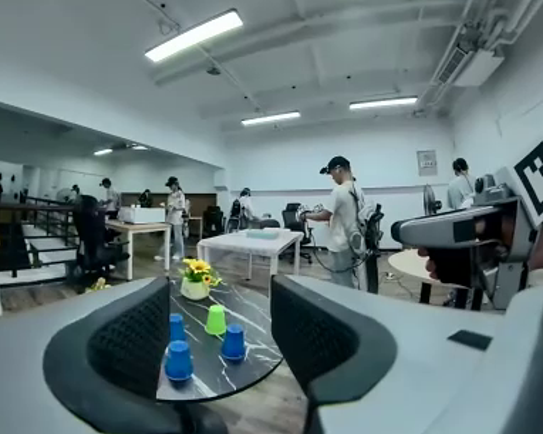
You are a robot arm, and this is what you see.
Query: Which would the camera see as farther away: the green cup located at (216, 320) or the spot at (194, 19)?
Result: The spot at (194, 19)
Query: Could you estimate how far the spot at (46, 39) is from the camera, in feet? No need to be exact.
Result: 4 ft
Query: What's the depth to the spot at (292, 39), in feet? No need to be exact.
Result: 8 ft
Query: Tell me how far into the scene the spot at (240, 103) sits, measured from the camera. I need it in feet. No need to be exact.
Result: 15 ft
Query: The spot at (137, 256) or the spot at (371, 133): which one is nearer the camera?
Result: The spot at (137, 256)
Query: Give me the direct distance from the spot at (194, 19) to the blue cup located at (178, 360). I need it in feet. No need to be exact.
Result: 12 ft
Query: distance from camera to the spot at (77, 121), in feet? No need to be exact.
Result: 7 ft
